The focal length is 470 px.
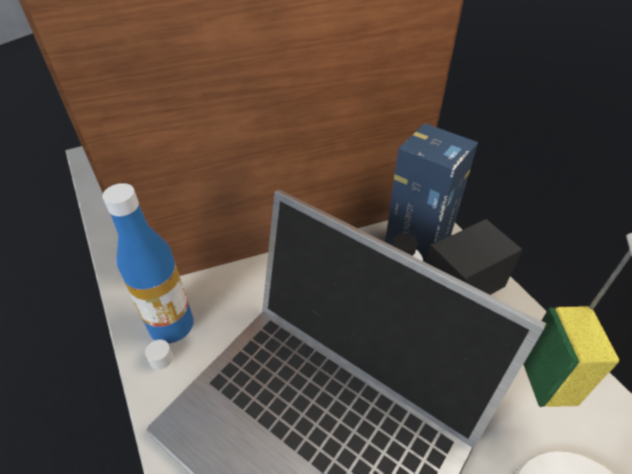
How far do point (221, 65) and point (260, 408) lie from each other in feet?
1.248

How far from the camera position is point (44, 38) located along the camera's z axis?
42.4 centimetres

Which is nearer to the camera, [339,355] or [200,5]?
[200,5]

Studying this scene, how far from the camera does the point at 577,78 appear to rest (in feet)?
7.728

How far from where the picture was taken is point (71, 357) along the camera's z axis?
1287 millimetres

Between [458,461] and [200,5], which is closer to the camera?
[200,5]

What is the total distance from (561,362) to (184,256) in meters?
0.482

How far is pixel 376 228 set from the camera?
2.484 feet

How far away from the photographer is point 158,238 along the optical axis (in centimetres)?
52.1

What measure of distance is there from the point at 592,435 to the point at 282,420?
348 millimetres

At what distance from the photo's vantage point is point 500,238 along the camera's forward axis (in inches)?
24.77

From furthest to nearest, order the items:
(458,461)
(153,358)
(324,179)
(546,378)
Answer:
(324,179) > (153,358) > (458,461) > (546,378)

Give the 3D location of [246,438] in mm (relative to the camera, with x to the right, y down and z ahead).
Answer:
(-76, 221, 516)

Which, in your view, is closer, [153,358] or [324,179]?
[153,358]

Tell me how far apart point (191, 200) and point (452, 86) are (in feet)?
6.614

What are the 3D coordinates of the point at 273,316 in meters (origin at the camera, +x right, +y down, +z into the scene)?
(-0.057, 0.105, 0.625)

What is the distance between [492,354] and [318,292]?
20.1cm

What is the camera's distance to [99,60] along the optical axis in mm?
452

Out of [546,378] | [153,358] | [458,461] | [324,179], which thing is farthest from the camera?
[324,179]

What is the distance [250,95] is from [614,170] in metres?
1.809

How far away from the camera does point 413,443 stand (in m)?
0.510

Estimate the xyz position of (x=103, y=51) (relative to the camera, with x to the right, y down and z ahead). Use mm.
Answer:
(-202, -176, 448)

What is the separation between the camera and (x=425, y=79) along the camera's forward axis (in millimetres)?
602
